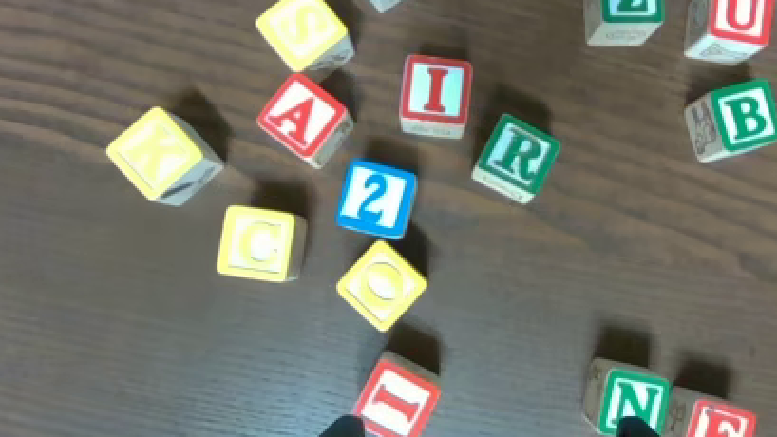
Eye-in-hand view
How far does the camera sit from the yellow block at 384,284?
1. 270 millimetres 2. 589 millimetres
1.
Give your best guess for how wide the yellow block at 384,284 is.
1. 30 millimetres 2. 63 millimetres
1.
